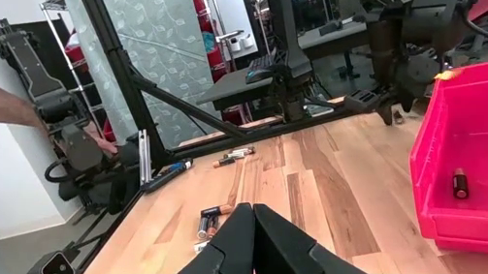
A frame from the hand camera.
forward reach from the fingertips to the black-and-copper battery located at (460, 180):
23.9cm
the black-and-copper battery located at (460, 180) left/right of gripper:
right
